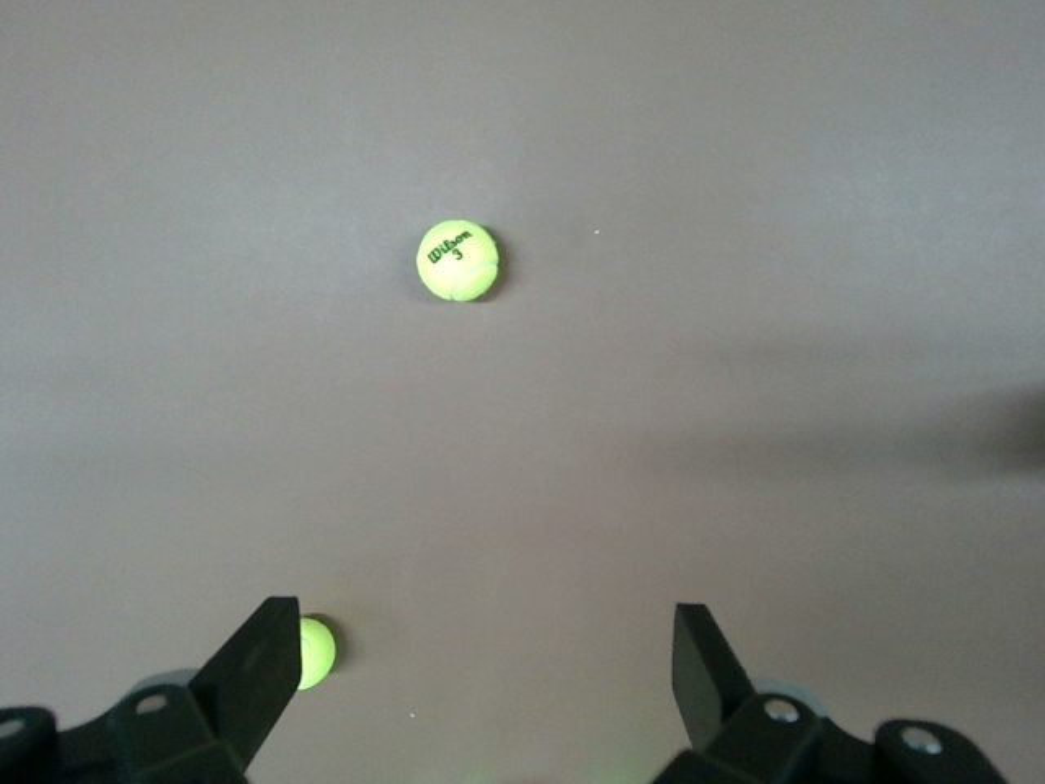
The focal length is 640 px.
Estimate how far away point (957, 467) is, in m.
0.57
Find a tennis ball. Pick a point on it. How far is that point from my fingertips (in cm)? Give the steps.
Where the fingertips would meet: at (487, 638), depth ~ 16.4 cm
Tennis ball: at (459, 260), depth ~ 52.1 cm
Forward = object depth - fingertip depth = 52.1 - 16.4 = 35.7 cm
Right of the fingertips ~ -4.6 cm
Down from the fingertips ~ -17.6 cm
Total distance = sqrt(forward**2 + right**2 + down**2) = sqrt(35.7**2 + (-4.6)**2 + (-17.6)**2) = 40.1 cm
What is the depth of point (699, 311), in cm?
56.6
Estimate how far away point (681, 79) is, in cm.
53.2
